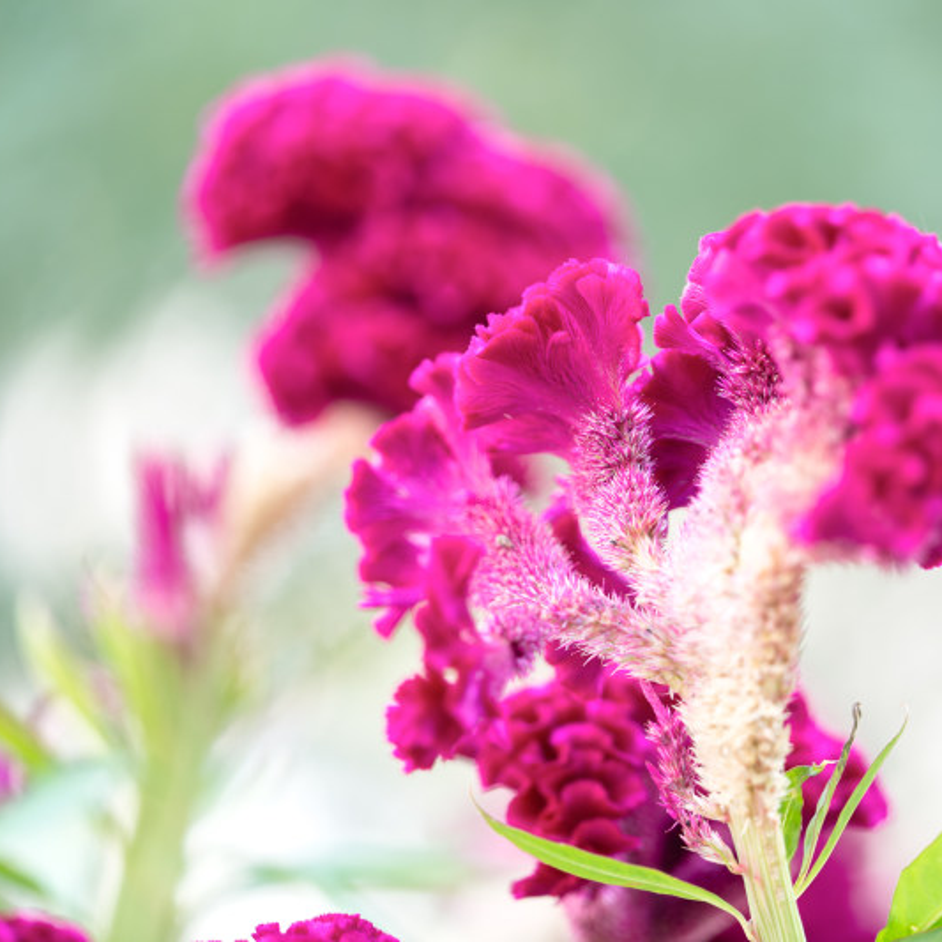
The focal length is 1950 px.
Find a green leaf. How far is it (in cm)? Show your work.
Pixel: (607, 868)
Opposite edges: (483, 819), (741, 914)
Span in pixels = sqrt((741 - 483)**2 + (914 - 819)**2) = 275 px
Actual span ~ 4.2 cm
Depth = focal length * actual span / span in pixels = 1950 * 4.2 / 275 = 29.8 cm
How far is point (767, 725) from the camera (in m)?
0.290
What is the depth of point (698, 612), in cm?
29.4
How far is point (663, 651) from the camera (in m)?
0.298
